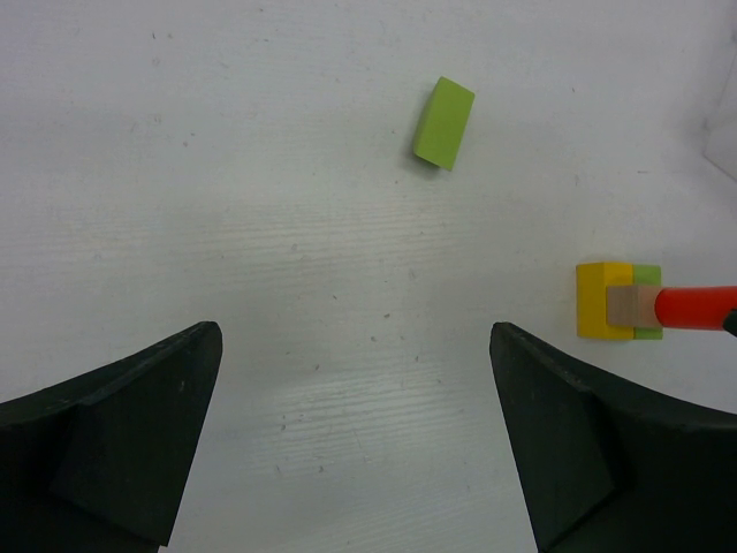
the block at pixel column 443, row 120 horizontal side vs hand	right
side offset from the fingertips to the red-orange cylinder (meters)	right 0.181
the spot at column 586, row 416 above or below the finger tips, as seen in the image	below
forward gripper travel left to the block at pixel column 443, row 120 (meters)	0.165
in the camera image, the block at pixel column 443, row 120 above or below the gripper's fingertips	above
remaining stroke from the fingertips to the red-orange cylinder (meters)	0.073
